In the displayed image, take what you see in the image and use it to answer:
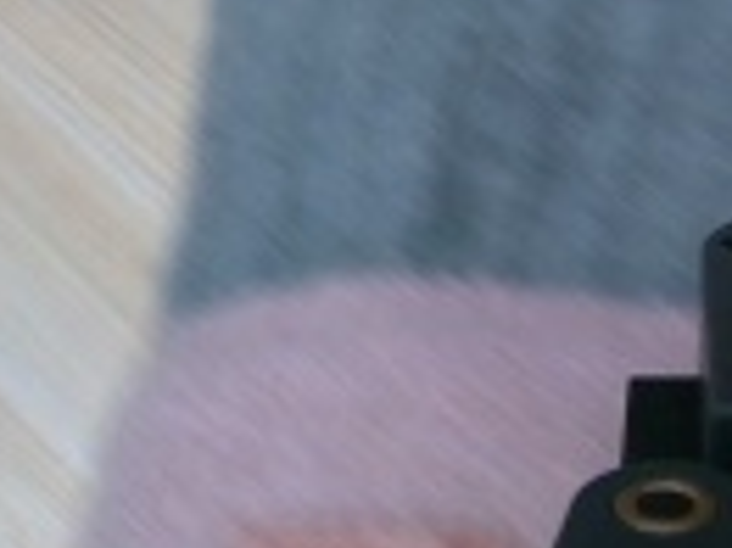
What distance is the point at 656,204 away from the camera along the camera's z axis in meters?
0.15

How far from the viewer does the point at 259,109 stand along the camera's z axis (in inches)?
7.30

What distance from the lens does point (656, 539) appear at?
67mm

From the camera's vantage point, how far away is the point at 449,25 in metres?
0.17

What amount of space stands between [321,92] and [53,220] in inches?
2.17

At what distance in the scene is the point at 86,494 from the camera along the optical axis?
0.19 metres

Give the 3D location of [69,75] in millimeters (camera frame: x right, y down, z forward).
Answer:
(-48, -34, 222)

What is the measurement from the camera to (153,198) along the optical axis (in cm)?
20.5

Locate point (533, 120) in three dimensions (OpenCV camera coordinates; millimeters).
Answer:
(23, -21, 163)

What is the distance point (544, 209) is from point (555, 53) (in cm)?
2.3

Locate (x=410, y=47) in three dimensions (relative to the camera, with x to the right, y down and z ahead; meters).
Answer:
(0.007, -0.032, 0.174)

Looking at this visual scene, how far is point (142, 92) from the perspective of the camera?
0.22 meters

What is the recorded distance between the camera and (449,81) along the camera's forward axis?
0.17 m

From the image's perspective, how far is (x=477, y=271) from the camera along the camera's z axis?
159 mm
